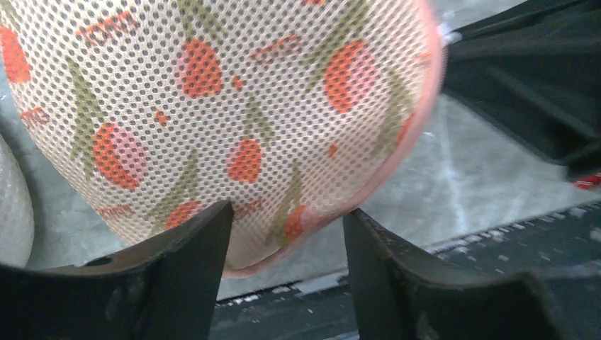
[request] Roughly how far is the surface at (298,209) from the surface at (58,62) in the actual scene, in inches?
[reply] 4 inches
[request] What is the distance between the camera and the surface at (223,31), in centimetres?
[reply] 12 centimetres
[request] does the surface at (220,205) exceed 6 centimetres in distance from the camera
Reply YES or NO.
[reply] YES
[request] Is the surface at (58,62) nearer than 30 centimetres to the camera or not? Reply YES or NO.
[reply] YES
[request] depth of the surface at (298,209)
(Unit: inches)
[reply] 5 inches
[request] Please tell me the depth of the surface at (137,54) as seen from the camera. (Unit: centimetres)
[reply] 12 centimetres
